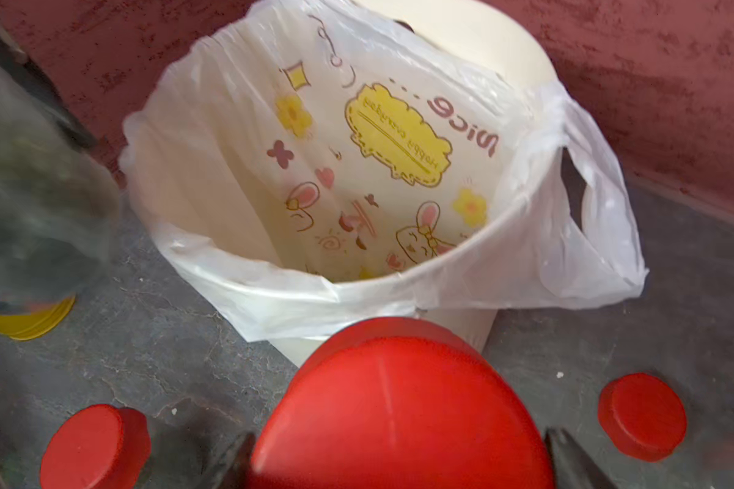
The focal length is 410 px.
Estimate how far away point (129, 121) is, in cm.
25.9
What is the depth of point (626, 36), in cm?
47.6
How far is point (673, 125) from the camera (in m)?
0.509
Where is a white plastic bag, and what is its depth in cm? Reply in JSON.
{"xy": [331, 150], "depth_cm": 37.1}
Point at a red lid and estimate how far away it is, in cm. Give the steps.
Position in the image: (95, 458)
Edges: (53, 435), (137, 477)
Size in pixels = √((137 − 53)² + (477 − 435)²) = 94 px
True size ≈ 7.3 cm
Distance from the camera = focal length × true size ÷ size in pixels = 410 × 7.3 ÷ 94 = 31.8 cm
